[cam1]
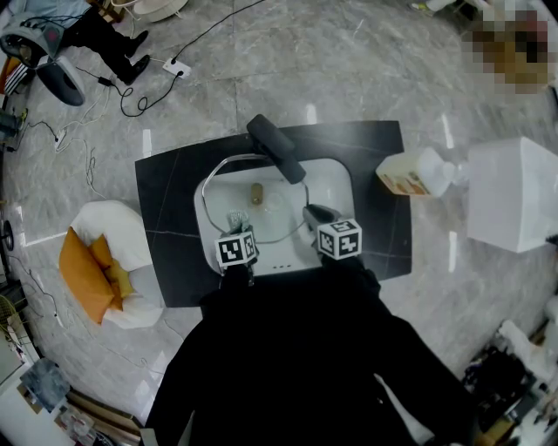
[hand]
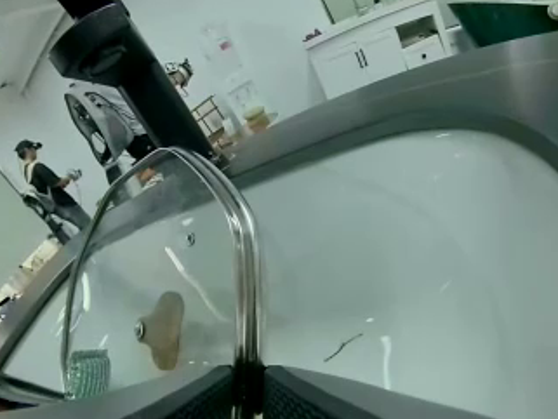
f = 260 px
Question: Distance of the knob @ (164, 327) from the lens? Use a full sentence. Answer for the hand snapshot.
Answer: The depth of the knob @ (164, 327) is 21.9 cm.

